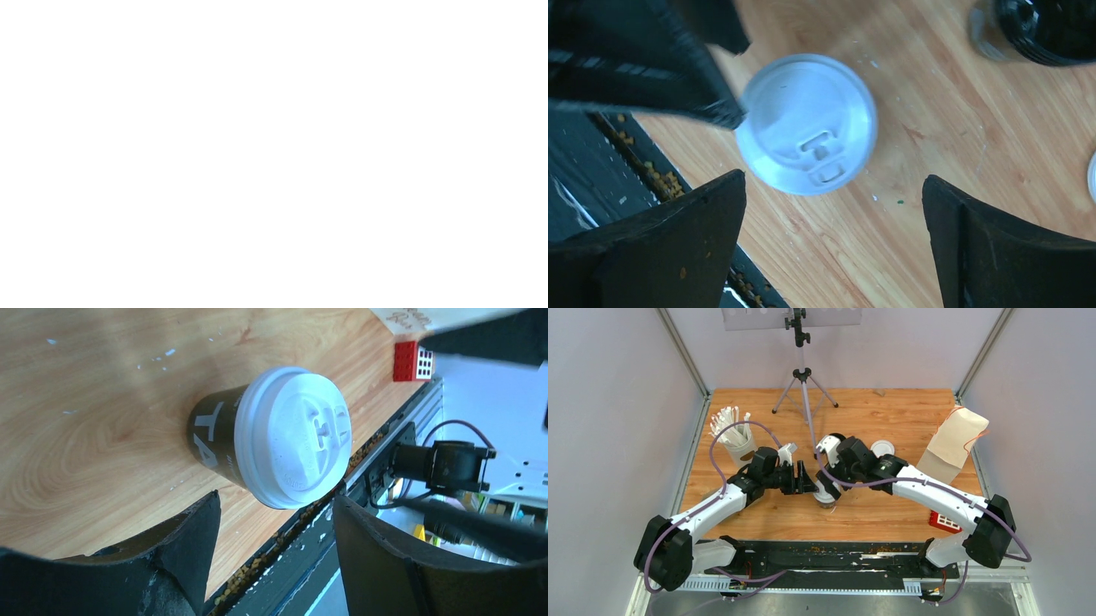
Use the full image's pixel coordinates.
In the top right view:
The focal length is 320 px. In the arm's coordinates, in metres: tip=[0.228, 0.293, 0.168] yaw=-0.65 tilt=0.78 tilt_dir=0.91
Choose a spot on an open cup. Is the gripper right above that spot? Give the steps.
Open cup: at (1080, 7)
Spot straight below the gripper: (836, 161)
Offset right in the image ≈ 0.176 m
Offset up in the image ≈ 0.104 m
Image right, in the arm's axes = (cos(yaw), sin(yaw)) = (cos(-0.65), sin(-0.65)) = (0.796, -0.605)
Image up, in the arm's axes = (-sin(yaw), cos(yaw)) = (0.605, 0.796)
Move = offset right × image right + offset up × image up = 0.176 × (0.796, -0.605) + 0.104 × (0.605, 0.796) = (0.203, -0.024) m
Target = tip + move = (0.228, 0.293) + (0.203, -0.024) = (0.431, 0.269) m
Distance to move = √(0.203² + (-0.024)²) = 0.204 m
Lined up (within 0.02 m)? 0.204 ≥ 0.02, so no
